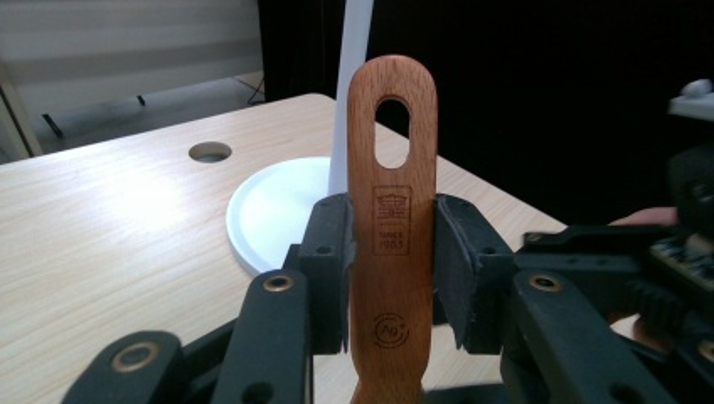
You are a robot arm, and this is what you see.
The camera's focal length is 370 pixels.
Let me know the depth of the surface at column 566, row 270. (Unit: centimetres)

13.8 centimetres

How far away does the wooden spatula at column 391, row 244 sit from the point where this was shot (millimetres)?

94 millimetres

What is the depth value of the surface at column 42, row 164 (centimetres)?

38.2 centimetres

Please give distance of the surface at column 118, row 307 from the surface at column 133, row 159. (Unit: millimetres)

206 millimetres

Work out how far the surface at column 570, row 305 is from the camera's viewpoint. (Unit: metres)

0.063 metres

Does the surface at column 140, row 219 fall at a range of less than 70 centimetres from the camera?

Yes

